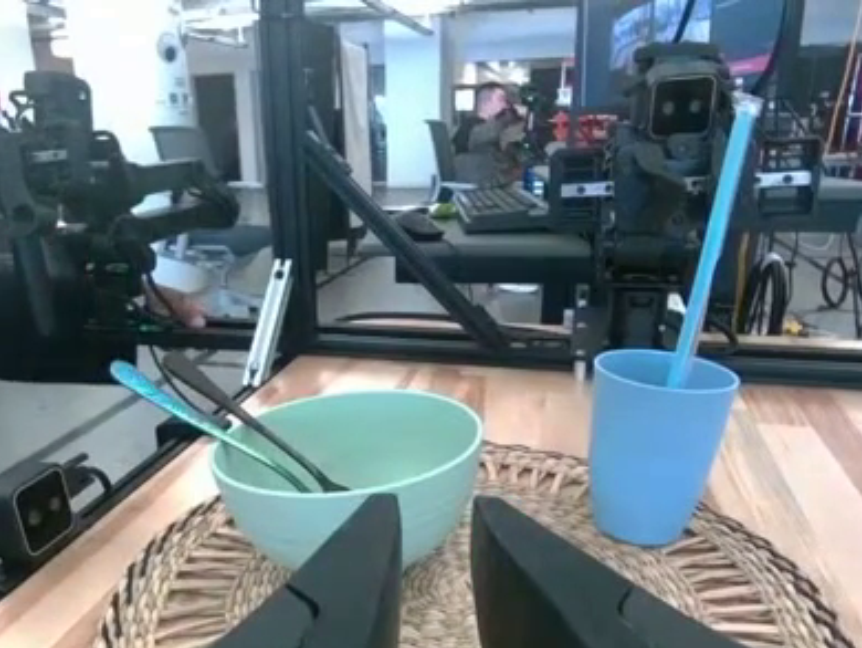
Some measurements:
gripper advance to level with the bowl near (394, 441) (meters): 0.321
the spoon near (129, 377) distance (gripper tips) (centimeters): 33.9
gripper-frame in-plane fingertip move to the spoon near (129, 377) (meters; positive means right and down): [-0.152, 0.076]
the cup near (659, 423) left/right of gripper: right
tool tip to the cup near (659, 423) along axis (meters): 0.265
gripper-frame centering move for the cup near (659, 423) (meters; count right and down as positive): [0.144, 0.093]
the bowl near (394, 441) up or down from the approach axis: down
